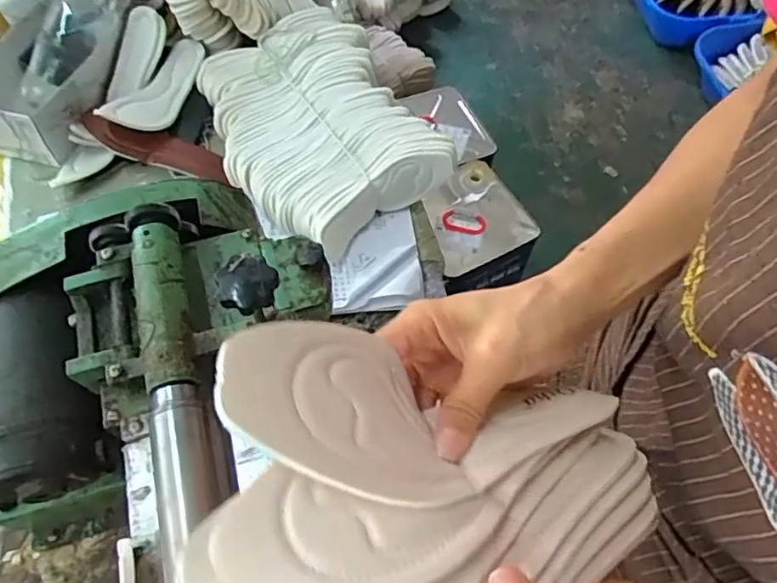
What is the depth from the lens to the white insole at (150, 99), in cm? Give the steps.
Opposite edges: (108, 120), (201, 44)
Physical size across the line of sight ≈ 17.3 cm
Apparent size = √((201 - 108)² + (120 - 44)²) = 120 px
Focal length ≈ 590 px
Depth = focal length × physical size / apparent size = 590 × 17.3 / 120 = 85.1 cm
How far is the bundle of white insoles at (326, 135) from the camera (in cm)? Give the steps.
Opposite edges: (201, 64), (345, 252)
Physical size across the line of sight ≈ 32.6 cm
Apparent size = √((345 - 201)² + (252 - 64)²) = 237 px
Depth = focal length × physical size / apparent size = 590 × 32.6 / 237 = 81.2 cm
